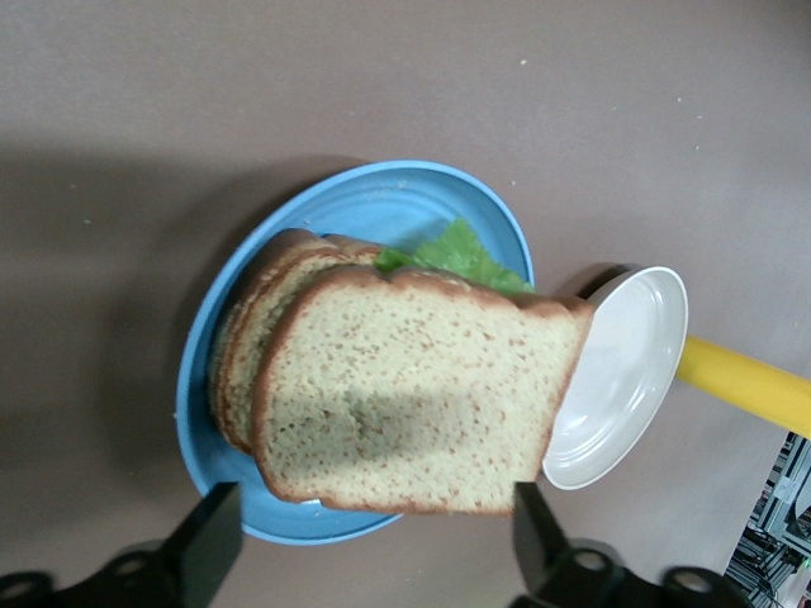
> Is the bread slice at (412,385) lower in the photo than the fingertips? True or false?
False
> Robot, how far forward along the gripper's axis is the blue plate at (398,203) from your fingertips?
80mm
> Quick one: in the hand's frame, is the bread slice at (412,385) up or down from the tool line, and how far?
Up 28mm
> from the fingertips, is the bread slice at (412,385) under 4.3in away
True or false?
True
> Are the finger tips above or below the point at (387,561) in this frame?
Above
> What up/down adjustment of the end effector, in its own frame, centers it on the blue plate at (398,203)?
Up 106mm
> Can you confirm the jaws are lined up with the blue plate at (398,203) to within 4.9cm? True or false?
False
